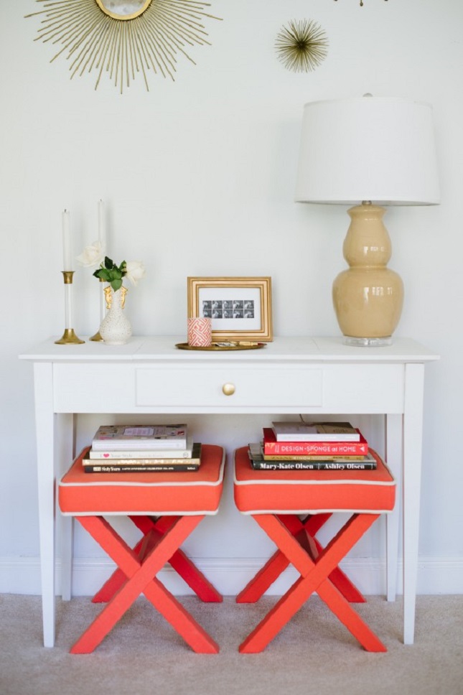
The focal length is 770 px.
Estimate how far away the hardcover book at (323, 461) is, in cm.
210.0
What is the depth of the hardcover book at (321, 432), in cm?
215.2
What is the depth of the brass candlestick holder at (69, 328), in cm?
224.0
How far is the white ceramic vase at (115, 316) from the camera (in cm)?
219.5
